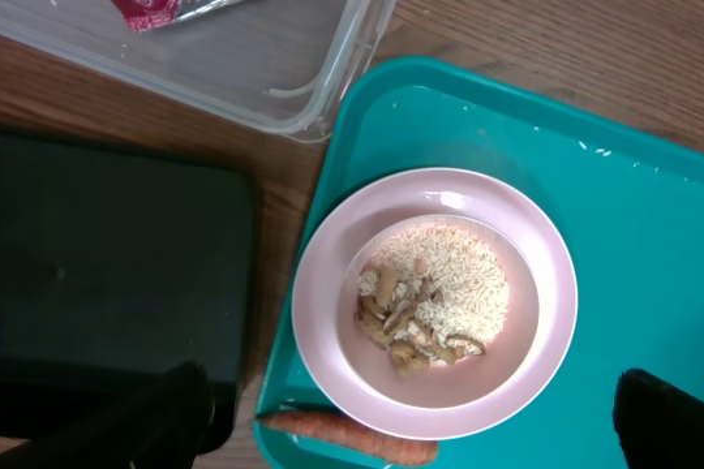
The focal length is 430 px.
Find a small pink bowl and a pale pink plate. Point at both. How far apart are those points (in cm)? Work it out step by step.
Small pink bowl: at (441, 388), depth: about 27.4 cm
Pale pink plate: at (417, 193), depth: about 26.7 cm
Offset in the image plane: about 12.7 cm
Depth offset = 27.4 - 26.7 = 0.7 cm
Straight-line distance = sqrt(offset in the image plane^2 + depth offset^2) = sqrt(12.7^2 + 0.7^2) = 12.7 cm
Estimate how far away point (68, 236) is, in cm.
27.3
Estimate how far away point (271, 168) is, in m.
0.277
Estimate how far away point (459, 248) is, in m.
0.275
